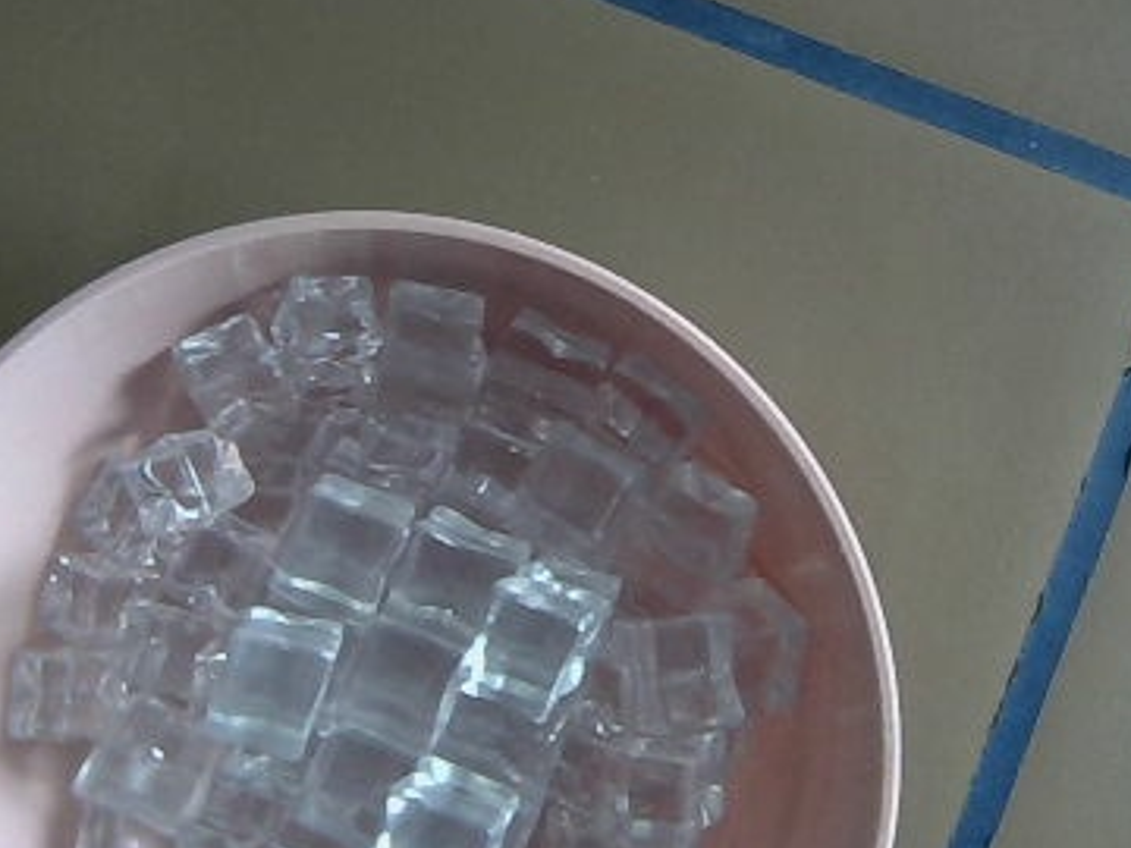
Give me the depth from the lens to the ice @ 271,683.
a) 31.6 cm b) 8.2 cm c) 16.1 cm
a
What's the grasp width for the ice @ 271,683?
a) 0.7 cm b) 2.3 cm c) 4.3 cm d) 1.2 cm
b
